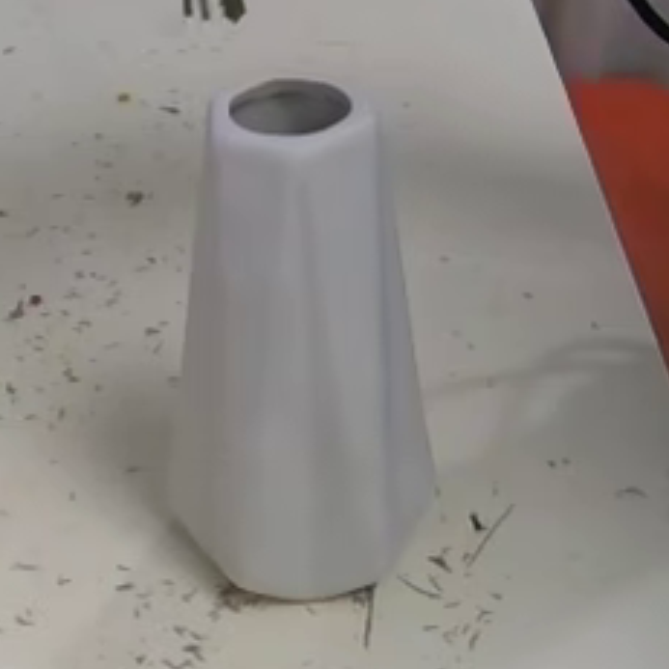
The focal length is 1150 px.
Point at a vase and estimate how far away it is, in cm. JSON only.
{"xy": [302, 464], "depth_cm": 29.1}
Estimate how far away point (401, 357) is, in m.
0.29
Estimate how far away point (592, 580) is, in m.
0.33
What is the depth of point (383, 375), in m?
0.29
